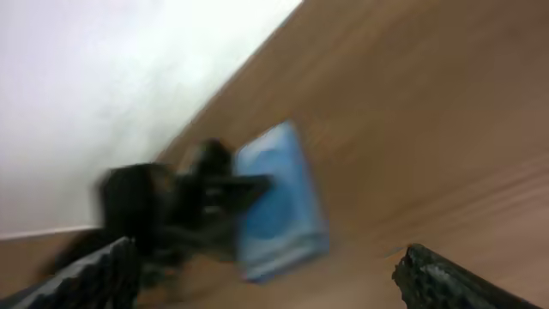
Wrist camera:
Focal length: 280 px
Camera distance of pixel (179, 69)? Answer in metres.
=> 0.489m
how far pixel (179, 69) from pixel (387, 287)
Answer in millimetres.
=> 470mm
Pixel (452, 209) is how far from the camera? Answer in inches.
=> 12.9in
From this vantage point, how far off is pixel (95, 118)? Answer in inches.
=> 19.7in
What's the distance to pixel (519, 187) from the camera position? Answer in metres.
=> 0.293m
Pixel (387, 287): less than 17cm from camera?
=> nope
